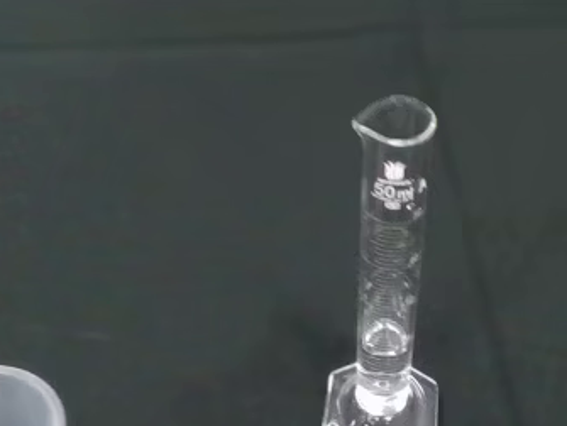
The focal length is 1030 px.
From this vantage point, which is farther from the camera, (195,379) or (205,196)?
(205,196)

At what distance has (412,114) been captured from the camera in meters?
0.383

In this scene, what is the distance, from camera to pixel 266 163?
25.33 inches

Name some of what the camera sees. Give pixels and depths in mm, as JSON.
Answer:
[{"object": "cylinder", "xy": [390, 271], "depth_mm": 424}]

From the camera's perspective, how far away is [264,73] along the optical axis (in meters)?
0.704

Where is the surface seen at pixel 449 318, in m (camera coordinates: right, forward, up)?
(0.089, 0.556, -0.057)

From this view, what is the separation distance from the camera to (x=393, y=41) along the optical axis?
2.378ft

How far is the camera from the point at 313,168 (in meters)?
0.640

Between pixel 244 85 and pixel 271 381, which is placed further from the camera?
pixel 244 85

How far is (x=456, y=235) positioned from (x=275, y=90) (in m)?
0.171

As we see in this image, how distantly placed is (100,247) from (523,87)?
298 mm

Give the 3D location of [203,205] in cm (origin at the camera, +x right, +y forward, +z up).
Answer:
(-4.7, 62.1, 0.5)

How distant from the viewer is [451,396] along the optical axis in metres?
0.523

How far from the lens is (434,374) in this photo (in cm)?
53.2

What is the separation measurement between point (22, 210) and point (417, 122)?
31.8 centimetres

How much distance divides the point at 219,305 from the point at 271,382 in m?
0.059

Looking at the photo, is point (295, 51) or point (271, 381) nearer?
point (271, 381)

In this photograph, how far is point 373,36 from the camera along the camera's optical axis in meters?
0.730
